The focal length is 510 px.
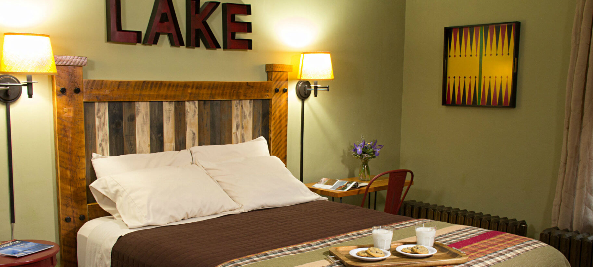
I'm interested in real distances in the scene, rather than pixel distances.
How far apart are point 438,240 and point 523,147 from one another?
200cm

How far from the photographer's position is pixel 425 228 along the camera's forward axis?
2142mm

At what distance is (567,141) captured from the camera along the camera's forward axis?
3.55 m

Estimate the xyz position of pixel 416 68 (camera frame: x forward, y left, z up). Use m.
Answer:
(4.69, -1.11, 0.60)

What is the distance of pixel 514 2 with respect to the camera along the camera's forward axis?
4.00m

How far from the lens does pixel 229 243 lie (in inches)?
92.0

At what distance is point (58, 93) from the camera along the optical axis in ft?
9.07

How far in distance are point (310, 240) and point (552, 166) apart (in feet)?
7.77

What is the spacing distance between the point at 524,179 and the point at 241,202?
235 cm

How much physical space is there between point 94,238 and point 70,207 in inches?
12.6

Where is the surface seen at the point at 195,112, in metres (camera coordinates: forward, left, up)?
(3.36, 0.66, 0.14)

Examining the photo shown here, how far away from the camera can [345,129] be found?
173 inches

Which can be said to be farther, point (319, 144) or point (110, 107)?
point (319, 144)

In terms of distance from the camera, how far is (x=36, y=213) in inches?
110

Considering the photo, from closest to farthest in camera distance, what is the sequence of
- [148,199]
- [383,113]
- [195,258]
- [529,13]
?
[195,258] < [148,199] < [529,13] < [383,113]

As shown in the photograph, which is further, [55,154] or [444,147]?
[444,147]

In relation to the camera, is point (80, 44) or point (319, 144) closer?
point (80, 44)

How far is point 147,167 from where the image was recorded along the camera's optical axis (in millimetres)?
3015

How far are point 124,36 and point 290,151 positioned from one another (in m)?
1.57

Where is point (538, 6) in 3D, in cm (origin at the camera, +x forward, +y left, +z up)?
(386, -184, 96)

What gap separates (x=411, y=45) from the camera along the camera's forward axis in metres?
4.72

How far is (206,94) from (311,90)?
3.25ft

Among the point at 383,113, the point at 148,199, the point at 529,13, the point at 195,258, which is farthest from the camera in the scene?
the point at 383,113
